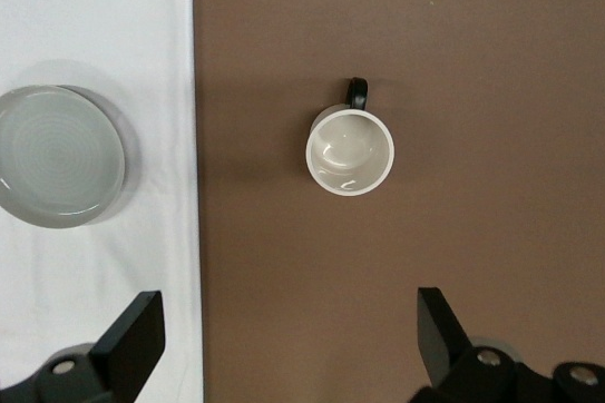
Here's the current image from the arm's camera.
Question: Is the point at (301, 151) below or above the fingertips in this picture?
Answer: The point at (301, 151) appears above the fingertips in the picture.

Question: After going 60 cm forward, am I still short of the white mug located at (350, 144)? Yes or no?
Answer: no

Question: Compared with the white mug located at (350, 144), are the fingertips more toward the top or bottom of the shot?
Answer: The fingertips are closer to the bottom edge than the white mug located at (350, 144).

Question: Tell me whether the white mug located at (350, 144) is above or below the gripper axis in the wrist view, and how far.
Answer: Target offset 1.0 cm up.

